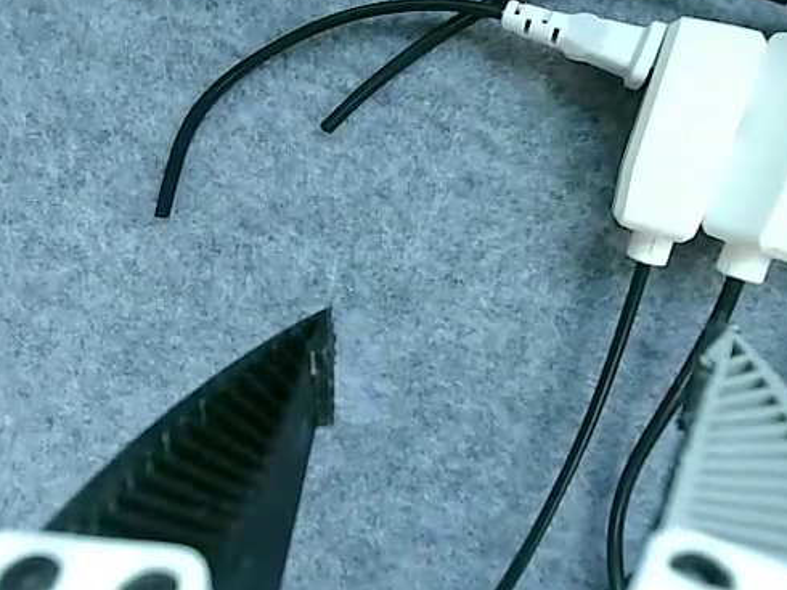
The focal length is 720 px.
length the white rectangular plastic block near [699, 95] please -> Approximately 2.2 in
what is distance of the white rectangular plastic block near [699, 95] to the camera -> Approximately 6.3 in
